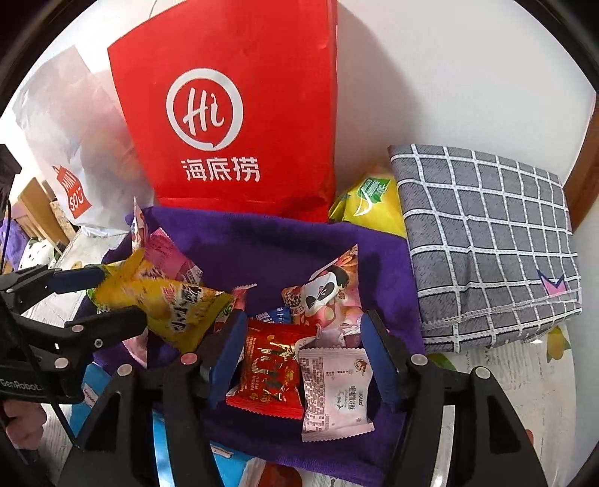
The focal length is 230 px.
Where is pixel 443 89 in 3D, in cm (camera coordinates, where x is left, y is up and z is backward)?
(-17.0, 20.1, -18.8)

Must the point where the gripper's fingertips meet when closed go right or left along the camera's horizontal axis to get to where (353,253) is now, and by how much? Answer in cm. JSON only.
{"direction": "right", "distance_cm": 3.8}

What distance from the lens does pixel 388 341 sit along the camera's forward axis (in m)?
0.08

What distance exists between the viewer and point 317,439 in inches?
5.07

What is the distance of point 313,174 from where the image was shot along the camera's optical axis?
203mm

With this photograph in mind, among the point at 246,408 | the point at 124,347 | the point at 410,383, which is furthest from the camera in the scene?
the point at 124,347

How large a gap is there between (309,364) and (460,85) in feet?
1.12

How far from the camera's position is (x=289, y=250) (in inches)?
9.55

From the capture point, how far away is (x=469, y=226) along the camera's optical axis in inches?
7.89

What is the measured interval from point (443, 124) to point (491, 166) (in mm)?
84

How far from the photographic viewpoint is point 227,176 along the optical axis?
8.54 inches

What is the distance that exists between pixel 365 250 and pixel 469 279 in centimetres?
10.9

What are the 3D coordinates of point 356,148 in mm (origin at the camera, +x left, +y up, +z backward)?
(-69, 139, -274)

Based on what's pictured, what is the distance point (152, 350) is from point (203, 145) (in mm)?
205

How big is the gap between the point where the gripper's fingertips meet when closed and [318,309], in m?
0.03

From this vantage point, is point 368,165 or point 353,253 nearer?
point 353,253

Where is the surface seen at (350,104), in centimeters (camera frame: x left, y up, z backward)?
(-5.6, 18.2, -23.3)

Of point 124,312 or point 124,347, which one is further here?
point 124,347

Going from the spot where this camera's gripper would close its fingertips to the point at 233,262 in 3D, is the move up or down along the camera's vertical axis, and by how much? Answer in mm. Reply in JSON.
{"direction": "up", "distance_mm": 28}

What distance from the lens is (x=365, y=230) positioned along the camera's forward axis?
0.22m

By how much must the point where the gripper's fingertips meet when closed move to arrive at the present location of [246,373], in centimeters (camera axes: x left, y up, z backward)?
(3.9, -4.2, -0.5)

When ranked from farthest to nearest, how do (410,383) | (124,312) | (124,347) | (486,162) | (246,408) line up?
1. (486,162)
2. (124,347)
3. (246,408)
4. (124,312)
5. (410,383)

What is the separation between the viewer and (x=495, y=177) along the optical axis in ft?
0.68

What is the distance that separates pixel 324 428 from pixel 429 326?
114mm

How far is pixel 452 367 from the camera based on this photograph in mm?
158

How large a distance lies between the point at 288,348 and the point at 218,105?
199mm

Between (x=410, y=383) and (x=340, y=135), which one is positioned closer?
(x=410, y=383)
